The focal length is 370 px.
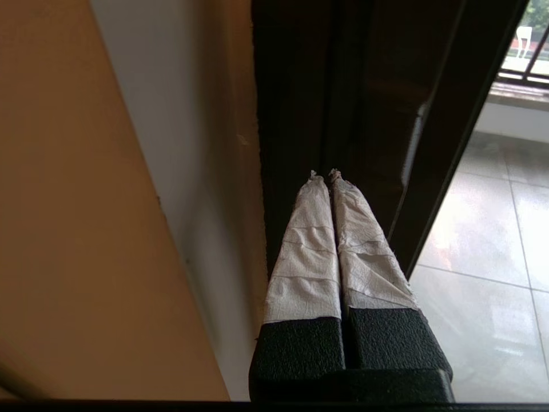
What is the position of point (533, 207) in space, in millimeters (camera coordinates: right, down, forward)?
(1121, 6, 1531)

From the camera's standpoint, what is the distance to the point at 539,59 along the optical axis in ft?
5.467

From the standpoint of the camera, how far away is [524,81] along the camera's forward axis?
5.703ft

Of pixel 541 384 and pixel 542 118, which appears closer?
pixel 541 384

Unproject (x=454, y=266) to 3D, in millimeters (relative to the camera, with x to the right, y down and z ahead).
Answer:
(684, 232, 1364)

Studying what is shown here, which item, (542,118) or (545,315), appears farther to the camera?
(542,118)

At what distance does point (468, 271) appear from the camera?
1346 mm

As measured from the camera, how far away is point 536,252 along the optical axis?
138.6 centimetres

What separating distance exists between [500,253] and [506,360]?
0.434 meters

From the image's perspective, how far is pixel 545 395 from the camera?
103.6 centimetres

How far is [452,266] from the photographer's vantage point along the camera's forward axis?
1364 mm

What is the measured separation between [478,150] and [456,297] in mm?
868

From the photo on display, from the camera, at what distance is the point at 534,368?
3.608 feet

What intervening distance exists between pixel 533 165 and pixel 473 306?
89.3cm

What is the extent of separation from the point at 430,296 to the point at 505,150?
0.973 m

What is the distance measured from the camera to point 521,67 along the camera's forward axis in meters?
1.724
